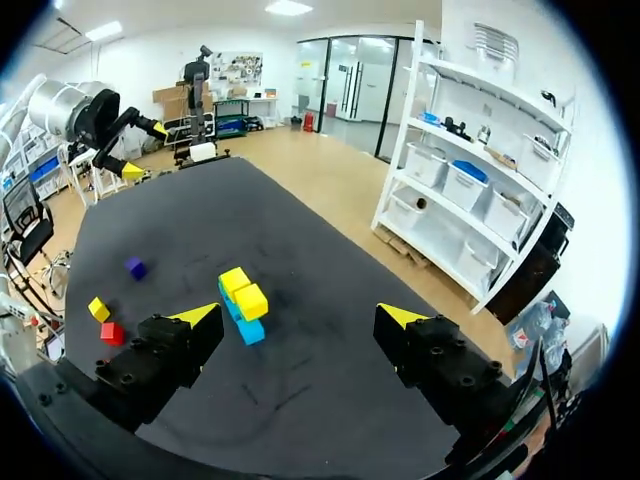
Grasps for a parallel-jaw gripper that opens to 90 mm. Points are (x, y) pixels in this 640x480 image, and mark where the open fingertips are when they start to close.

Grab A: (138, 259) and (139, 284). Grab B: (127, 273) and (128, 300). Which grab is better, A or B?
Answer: A

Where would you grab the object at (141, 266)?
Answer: [[128, 279], [146, 262]]

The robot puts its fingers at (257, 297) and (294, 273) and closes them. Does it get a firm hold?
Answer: No

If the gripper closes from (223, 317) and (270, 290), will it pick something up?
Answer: Yes

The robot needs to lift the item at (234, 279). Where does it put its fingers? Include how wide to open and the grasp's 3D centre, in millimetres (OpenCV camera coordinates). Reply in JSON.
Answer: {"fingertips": [[227, 314], [263, 289]], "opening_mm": 63, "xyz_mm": [-81, 92, 266]}

